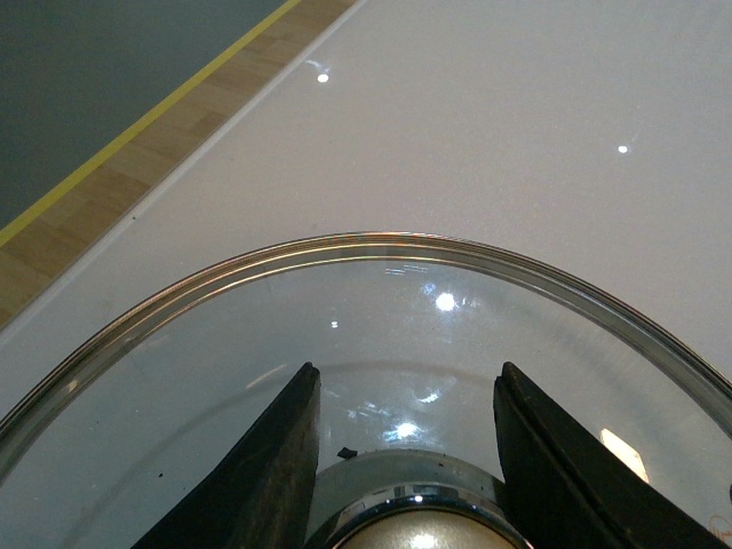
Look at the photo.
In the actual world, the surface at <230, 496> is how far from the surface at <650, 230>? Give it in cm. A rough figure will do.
23 centimetres

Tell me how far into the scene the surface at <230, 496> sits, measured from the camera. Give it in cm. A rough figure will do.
6 centimetres

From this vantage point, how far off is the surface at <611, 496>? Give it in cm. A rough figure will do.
6 centimetres

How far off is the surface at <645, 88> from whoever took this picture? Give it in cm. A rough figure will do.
29 centimetres

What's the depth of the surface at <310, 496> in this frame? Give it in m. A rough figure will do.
0.09 metres

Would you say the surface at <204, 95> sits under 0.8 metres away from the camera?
No

